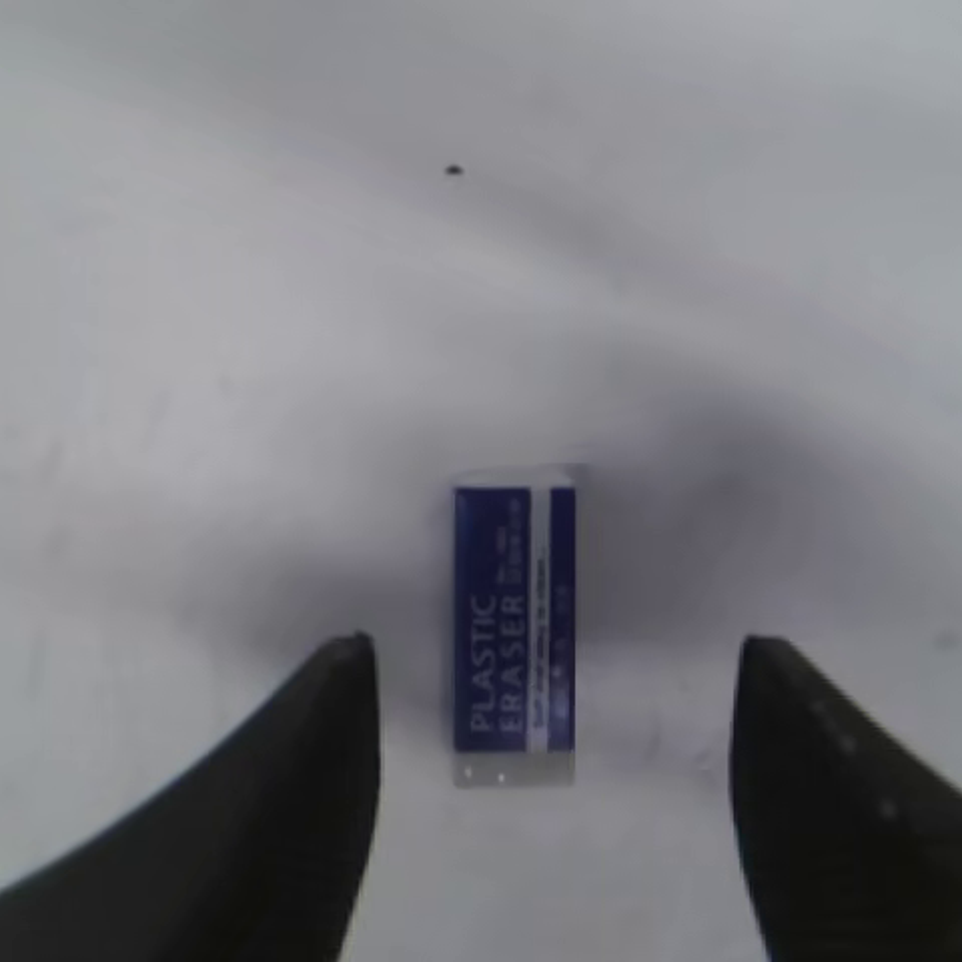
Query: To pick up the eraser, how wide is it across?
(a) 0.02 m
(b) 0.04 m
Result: a
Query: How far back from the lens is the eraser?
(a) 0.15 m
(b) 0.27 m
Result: a
